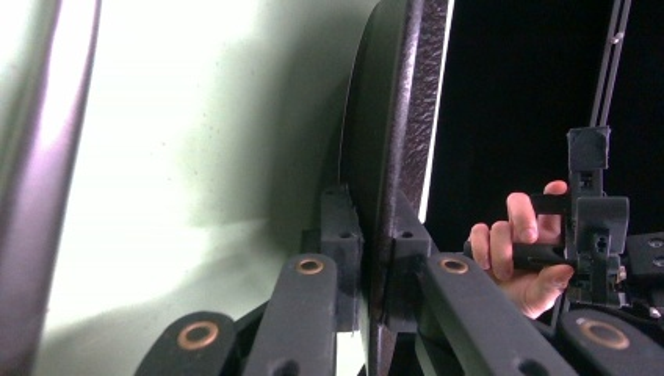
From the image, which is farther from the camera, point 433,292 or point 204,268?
point 204,268

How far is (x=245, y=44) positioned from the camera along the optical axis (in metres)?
0.091

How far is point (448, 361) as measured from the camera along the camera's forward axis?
2.47 inches

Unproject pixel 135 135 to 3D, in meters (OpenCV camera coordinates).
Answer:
(-0.039, -0.011, 0.068)

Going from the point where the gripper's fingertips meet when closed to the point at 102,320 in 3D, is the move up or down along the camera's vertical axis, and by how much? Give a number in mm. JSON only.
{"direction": "down", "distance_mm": 19}

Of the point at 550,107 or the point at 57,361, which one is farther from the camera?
the point at 550,107

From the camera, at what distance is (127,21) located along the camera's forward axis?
6.2cm

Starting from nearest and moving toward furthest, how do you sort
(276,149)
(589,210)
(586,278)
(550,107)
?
(276,149) < (589,210) < (586,278) < (550,107)

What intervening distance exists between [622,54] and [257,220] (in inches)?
49.36

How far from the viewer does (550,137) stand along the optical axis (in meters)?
0.921

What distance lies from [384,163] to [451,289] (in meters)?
0.033

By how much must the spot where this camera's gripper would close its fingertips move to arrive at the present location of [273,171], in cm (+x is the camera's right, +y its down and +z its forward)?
(-2.9, -1.3, 0.0)

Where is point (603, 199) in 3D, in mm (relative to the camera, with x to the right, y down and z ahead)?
(159, 7, 197)

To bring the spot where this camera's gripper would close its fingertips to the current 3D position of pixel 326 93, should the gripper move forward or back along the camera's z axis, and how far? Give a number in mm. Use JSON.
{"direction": "forward", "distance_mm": 28}

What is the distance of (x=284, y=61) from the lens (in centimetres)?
11.0

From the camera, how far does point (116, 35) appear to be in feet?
0.199

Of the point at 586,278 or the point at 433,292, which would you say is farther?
the point at 586,278

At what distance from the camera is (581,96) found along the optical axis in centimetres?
92.7

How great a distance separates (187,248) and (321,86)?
0.083 m

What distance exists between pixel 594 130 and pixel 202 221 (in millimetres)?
282

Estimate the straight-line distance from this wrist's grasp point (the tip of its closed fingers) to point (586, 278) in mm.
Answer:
205

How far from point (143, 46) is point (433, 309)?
7.5 cm

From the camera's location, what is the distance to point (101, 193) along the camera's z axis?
0.063 metres

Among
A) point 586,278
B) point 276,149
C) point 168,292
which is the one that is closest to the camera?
point 168,292

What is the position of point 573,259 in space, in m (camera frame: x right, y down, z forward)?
(0.178, 0.052, 0.248)

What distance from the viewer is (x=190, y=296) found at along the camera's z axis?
88 millimetres
